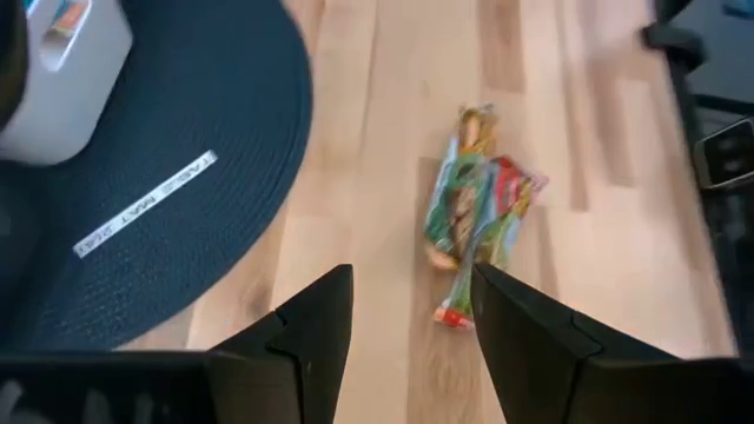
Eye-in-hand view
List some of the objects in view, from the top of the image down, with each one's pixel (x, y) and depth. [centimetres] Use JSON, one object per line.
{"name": "dark blue round placemat", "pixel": [230, 78], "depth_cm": 28.3}
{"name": "white plastic container", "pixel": [70, 81], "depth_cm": 21.8}
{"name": "black electronic device", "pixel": [723, 159], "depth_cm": 29.2}
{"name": "colorful snack packet", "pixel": [511, 190], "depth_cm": 26.1}
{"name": "colorful snack packet", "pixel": [458, 197], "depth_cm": 25.5}

